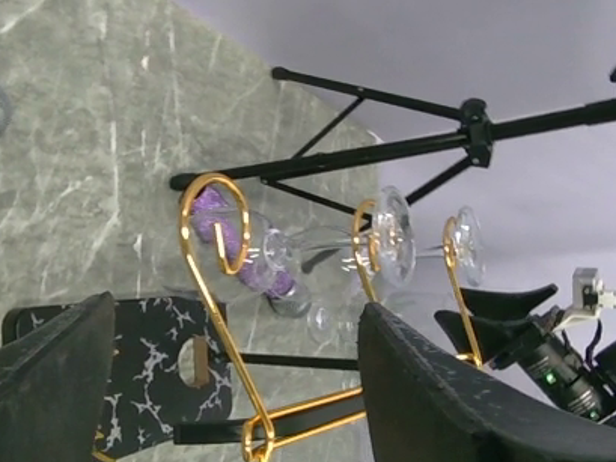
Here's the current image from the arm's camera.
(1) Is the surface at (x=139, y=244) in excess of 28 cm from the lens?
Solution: yes
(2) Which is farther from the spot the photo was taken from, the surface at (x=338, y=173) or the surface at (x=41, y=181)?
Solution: The surface at (x=338, y=173) is the farther one.
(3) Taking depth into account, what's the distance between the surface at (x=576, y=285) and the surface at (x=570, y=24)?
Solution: roughly 33.5 cm
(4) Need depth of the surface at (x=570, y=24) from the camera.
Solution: That's 77.2 cm.
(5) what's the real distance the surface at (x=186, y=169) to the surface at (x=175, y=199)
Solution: Around 4.1 cm, point to point.
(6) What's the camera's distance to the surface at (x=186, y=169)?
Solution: Roughly 65.3 cm.
